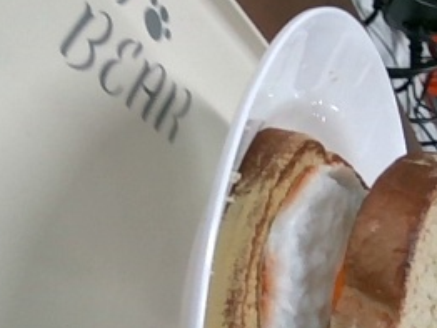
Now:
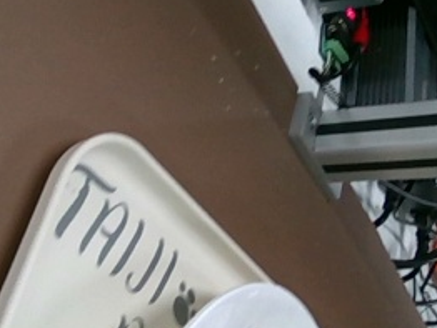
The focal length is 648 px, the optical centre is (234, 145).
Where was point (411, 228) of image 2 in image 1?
[403, 41]
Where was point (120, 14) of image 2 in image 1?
out of view
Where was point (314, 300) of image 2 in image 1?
hidden
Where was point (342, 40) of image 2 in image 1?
out of view
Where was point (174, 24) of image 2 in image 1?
out of view
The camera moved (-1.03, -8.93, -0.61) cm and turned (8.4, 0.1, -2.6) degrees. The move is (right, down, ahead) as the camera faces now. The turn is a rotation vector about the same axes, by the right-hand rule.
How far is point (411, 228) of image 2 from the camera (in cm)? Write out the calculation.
In image 1: (403, 41)
Lens distortion: small
Without the rotation = (403, 41) rotated by (-8.4, -0.1, 2.6) degrees = (402, 144)
Parallax in y = 144 - 228 = -84 px
Pixels from centre = 144 - 145 = -1 px
Depth = (focal length * move down - pixels from centre * move ahead) / parallax = (648 * (-8.93) - (-1) * (-0.61)) / (-84) = (-5786.64 - 0.61) / (-84) = -5787.25 / (-84) = 68.9 cm
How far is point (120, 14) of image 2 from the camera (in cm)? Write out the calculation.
In image 1: out of view, so can't triangulate
Depth ≈ 27.8 cm
